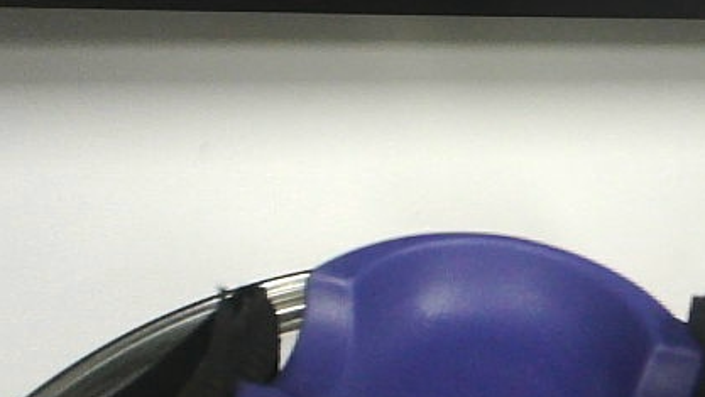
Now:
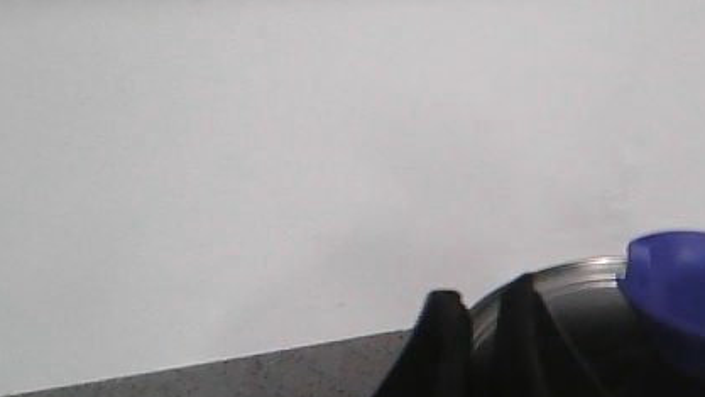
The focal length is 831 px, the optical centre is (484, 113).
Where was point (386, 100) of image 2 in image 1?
hidden
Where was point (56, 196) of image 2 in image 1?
[26, 366]
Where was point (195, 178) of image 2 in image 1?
hidden
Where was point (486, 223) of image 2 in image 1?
out of view
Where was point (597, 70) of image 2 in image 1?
[648, 232]
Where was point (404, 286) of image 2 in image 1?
out of view
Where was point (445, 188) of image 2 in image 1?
hidden
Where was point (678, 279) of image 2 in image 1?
out of view
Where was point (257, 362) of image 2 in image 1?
out of view
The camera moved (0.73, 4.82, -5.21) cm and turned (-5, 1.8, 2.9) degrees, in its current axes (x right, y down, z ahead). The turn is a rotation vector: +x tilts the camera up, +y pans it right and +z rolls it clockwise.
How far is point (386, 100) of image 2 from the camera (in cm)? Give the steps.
In image 1: hidden, so can't triangulate
Depth ≈ 48.1 cm
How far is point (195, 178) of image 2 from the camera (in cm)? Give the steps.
In image 1: hidden, so can't triangulate
Depth ≈ 45.7 cm
